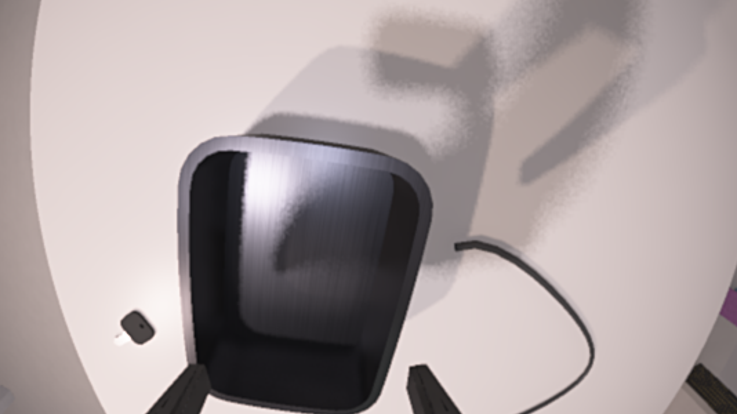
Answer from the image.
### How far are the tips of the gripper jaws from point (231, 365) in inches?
About 3.3 inches

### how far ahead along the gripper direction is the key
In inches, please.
About 3.3 inches

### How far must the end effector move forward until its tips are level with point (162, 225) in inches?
About 3.4 inches

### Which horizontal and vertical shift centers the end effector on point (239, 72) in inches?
1.5 inches to the left / 4.7 inches up

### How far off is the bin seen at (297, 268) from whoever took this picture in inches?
About 7.2 inches

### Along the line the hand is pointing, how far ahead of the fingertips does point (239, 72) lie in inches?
About 3.3 inches

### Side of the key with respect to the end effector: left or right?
Left

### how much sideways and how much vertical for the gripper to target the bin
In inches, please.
0.4 inches to the left / 0.4 inches up

